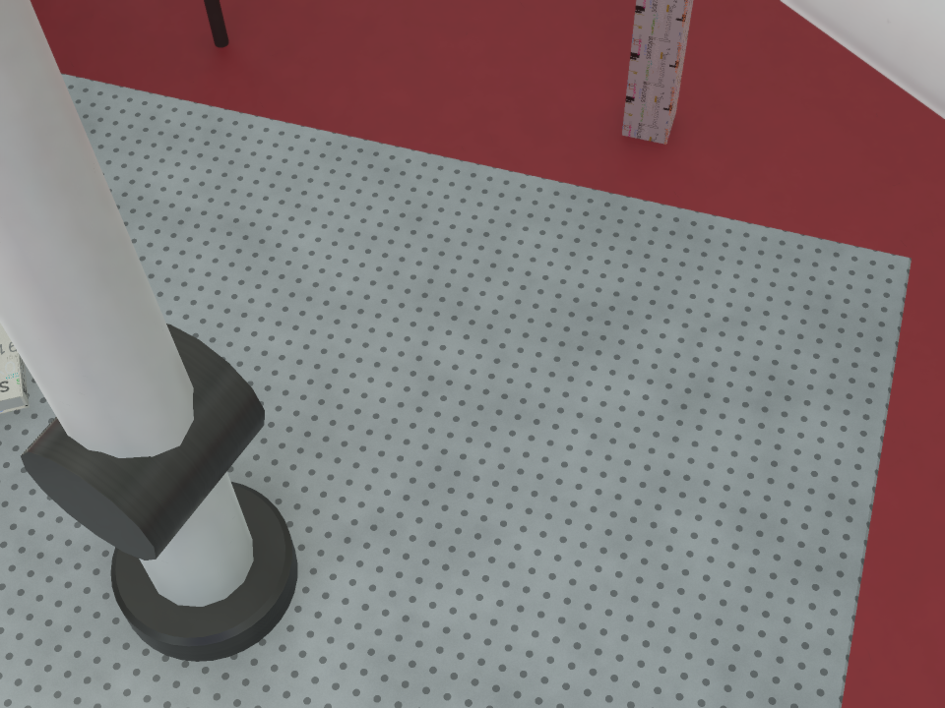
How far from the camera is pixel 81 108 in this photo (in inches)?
44.25

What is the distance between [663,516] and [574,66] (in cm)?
166.6

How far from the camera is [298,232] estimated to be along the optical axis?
1043 millimetres

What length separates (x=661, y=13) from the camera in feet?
6.816

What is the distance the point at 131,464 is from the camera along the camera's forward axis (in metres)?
0.671

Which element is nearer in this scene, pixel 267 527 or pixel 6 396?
pixel 267 527

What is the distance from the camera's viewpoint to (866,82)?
94.26 inches

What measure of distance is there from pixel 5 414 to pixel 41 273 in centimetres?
44.4

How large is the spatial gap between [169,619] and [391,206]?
38.8 cm

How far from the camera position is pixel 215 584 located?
814 mm

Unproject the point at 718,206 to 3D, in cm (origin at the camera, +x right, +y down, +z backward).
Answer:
(42.0, -25.2, -223.9)

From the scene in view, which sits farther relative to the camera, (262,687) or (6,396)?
(6,396)

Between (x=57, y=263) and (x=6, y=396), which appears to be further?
(x=6, y=396)

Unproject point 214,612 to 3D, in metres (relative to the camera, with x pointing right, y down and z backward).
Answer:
(-0.164, 0.164, -0.829)

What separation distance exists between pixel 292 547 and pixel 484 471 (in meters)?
0.147

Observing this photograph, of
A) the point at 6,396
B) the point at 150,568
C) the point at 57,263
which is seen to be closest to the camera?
the point at 57,263

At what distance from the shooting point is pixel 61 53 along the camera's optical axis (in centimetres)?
248.0

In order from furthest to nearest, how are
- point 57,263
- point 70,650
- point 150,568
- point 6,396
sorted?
point 6,396 → point 70,650 → point 150,568 → point 57,263

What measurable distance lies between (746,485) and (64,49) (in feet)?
6.451

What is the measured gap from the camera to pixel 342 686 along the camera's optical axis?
83.7 centimetres

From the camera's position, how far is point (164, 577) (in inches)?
31.37

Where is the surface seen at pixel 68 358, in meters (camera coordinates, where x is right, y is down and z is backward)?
(-0.184, 0.002, -0.597)

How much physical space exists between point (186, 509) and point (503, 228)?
0.425m
